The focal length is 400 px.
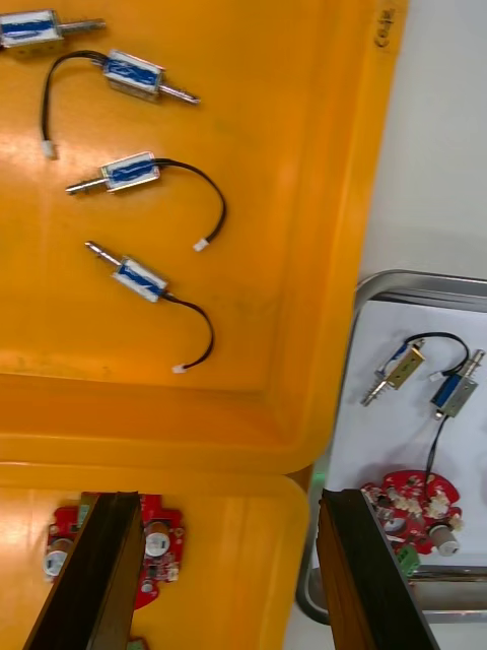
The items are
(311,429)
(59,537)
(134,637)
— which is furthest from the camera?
(134,637)

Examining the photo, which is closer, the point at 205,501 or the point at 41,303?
the point at 41,303

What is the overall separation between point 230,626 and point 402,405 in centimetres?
21.4

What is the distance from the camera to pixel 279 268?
0.853ft

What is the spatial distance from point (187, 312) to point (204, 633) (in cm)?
25.4

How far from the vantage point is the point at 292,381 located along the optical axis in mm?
231

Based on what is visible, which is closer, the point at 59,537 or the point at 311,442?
the point at 311,442

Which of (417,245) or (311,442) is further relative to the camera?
(417,245)

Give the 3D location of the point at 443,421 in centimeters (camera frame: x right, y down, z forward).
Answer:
(15.8, 8.0, 29.7)

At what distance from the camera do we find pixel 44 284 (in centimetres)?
24.4

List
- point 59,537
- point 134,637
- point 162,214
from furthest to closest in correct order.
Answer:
point 134,637 > point 59,537 > point 162,214

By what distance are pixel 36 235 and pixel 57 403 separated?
10.1cm

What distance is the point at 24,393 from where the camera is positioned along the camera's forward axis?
0.24 m

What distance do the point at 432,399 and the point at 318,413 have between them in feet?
0.43

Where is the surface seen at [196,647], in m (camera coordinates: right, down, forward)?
(-0.029, 0.260, 0.308)

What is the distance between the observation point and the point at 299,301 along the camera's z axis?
234mm

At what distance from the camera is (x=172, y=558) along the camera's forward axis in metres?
0.28

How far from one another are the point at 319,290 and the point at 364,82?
10.0 cm

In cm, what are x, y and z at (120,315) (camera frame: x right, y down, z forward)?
(-7.2, 0.0, 25.3)

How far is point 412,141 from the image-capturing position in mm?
259

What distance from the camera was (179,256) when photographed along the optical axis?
0.822 ft

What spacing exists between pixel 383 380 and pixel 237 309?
4.40 inches

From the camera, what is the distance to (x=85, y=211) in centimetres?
23.9
